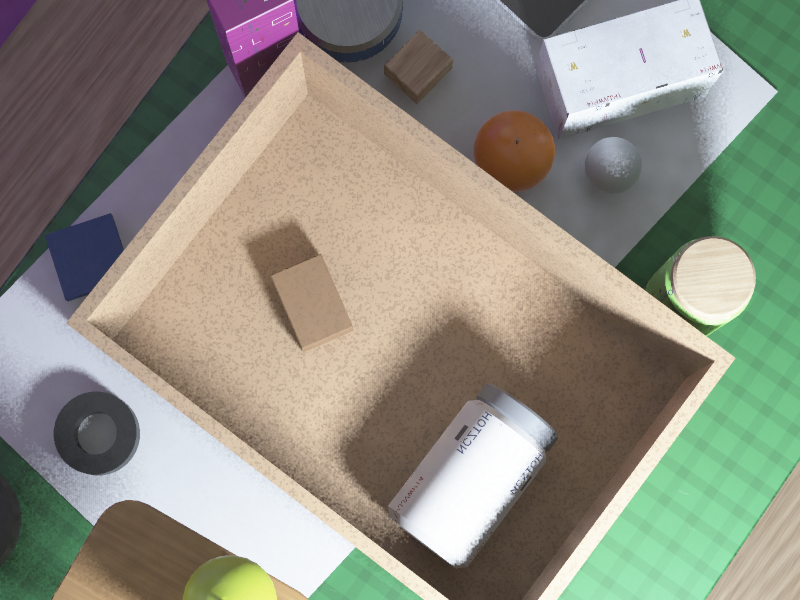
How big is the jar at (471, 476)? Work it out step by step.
Real size ≈ 12.2 cm
Endpoints: (422, 543), (525, 406)
Size in pixels = sqrt((525 - 422)^2 + (543 - 406)^2) = 171 px
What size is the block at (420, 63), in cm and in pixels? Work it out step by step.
Real size ≈ 4.3 cm
Endpoints: (398, 87), (437, 46)
Size in pixels = sqrt((437 - 398)^2 + (87 - 46)^2) = 57 px
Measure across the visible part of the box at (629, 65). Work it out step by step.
Real size ≈ 13.2 cm
Endpoints: (543, 91), (713, 41)
Size in pixels = sqrt((713 - 543)^2 + (91 - 41)^2) = 177 px
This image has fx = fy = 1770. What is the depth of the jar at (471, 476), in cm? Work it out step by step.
Distance = focal length * real size / size in pixels = 1770 * 12.2 / 171 = 126.3 cm
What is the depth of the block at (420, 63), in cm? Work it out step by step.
Distance = focal length * real size / size in pixels = 1770 * 4.3 / 57 = 133.5 cm
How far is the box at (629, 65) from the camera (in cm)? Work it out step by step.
Distance = focal length * real size / size in pixels = 1770 * 13.2 / 177 = 132.0 cm
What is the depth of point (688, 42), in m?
1.29
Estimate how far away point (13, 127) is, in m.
2.02
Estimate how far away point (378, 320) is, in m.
1.33
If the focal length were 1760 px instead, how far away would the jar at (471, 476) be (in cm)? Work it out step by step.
Distance = focal length * real size / size in pixels = 1760 * 12.2 / 171 = 125.6 cm
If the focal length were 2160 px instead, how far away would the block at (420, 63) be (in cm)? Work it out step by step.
Distance = focal length * real size / size in pixels = 2160 * 4.3 / 57 = 162.9 cm
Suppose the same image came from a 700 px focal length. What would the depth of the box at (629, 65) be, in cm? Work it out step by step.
Distance = focal length * real size / size in pixels = 700 * 13.2 / 177 = 52.2 cm
